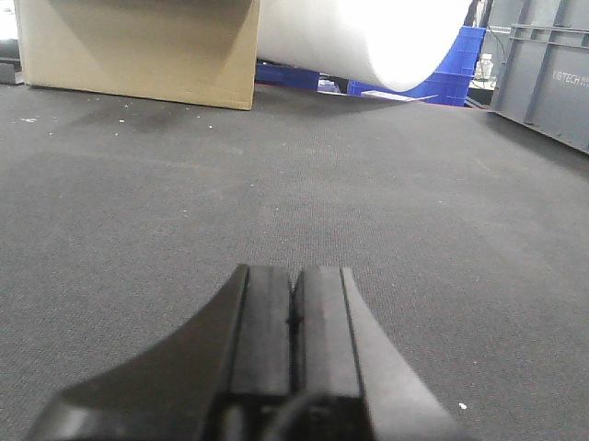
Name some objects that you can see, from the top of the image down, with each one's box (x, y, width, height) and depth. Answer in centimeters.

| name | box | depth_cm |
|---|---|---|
| brown cardboard box | [17, 0, 243, 109] | 92.4 |
| white cylindrical roll | [258, 0, 213, 92] | 106.4 |
| gray plastic crate | [491, 25, 98, 128] | 103.0 |
| blue plastic crate | [436, 27, 50, 48] | 148.2 |
| blue plastic crate | [255, 63, 64, 27] | 131.3 |
| blue plastic crate | [348, 72, 124, 35] | 152.0 |

